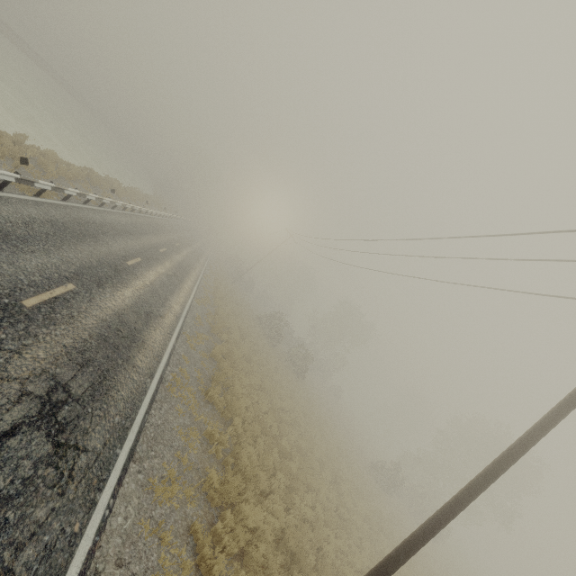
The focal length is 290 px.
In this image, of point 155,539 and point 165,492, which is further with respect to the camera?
point 165,492

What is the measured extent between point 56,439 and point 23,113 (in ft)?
85.3

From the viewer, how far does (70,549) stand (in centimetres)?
407

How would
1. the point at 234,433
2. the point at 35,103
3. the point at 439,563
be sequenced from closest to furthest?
the point at 234,433, the point at 439,563, the point at 35,103

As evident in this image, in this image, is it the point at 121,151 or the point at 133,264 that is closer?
the point at 133,264

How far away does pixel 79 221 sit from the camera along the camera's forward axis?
12547 mm

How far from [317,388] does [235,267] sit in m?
28.5

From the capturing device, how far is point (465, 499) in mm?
5723

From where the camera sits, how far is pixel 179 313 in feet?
48.8

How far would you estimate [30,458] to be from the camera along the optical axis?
4.41 meters

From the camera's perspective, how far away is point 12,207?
9.03m

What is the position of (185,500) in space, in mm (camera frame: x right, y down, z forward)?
(-2361, 4919, 6656)

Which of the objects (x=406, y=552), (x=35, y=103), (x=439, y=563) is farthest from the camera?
(x=35, y=103)

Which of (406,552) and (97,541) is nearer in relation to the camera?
(97,541)

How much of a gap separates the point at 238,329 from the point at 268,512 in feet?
49.6

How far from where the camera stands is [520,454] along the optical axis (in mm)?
5766
